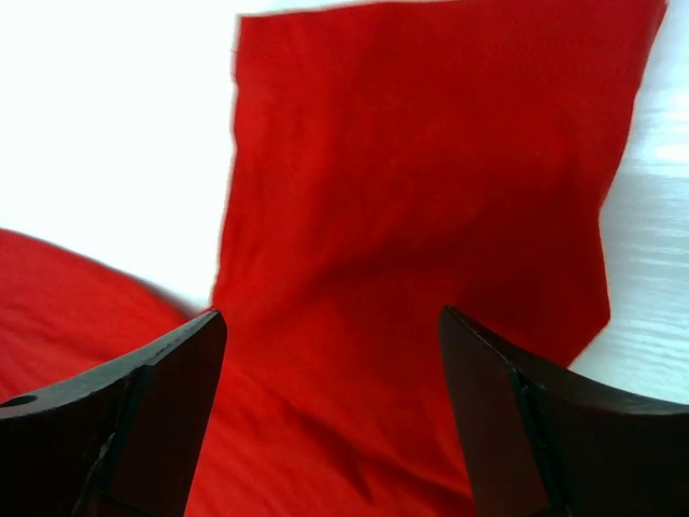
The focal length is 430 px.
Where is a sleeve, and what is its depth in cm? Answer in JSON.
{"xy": [431, 162], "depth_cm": 14.2}
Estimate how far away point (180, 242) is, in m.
0.227
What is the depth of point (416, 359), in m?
0.171
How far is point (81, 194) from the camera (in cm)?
25.5
